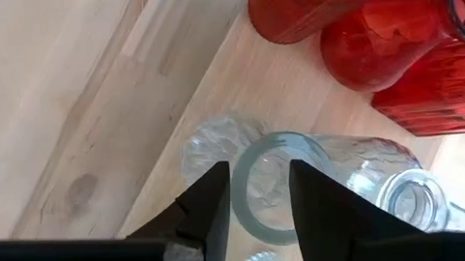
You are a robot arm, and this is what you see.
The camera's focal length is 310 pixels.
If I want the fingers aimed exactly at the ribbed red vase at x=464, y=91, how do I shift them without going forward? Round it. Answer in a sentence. To point right at the ribbed red vase at x=464, y=91, I need to shift 13 cm to the right and 1 cm up.
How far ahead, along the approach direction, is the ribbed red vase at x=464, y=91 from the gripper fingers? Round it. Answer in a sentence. Depth-wise, along the approach, the ribbed red vase at x=464, y=91 lies in front of the fingers by 8 cm.
